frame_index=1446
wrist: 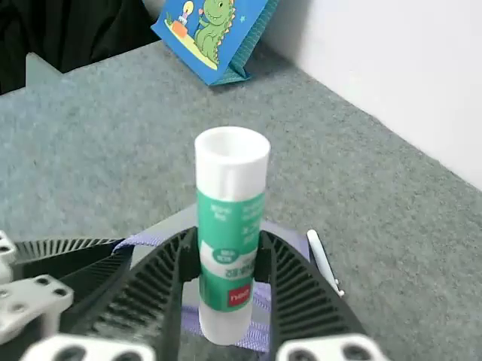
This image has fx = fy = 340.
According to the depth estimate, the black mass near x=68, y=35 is 68.2 centimetres from the camera.
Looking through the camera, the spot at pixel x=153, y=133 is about 46.8 centimetres away.
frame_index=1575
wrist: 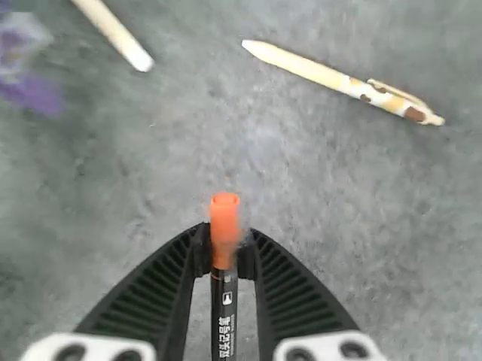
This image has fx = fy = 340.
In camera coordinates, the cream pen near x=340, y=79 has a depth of 22.3 centimetres.
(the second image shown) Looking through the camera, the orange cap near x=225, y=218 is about 12.0 centimetres away.
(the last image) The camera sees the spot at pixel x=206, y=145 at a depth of 23.7 centimetres.
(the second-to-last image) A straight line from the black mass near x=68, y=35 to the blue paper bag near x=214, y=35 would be 36.4 centimetres long.
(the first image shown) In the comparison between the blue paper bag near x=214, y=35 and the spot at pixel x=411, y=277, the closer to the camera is the spot at pixel x=411, y=277.
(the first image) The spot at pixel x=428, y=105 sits 42.9 centimetres from the camera.
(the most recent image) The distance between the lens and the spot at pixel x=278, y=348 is 7.7 centimetres.
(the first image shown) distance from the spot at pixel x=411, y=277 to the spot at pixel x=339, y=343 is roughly 32.6 centimetres
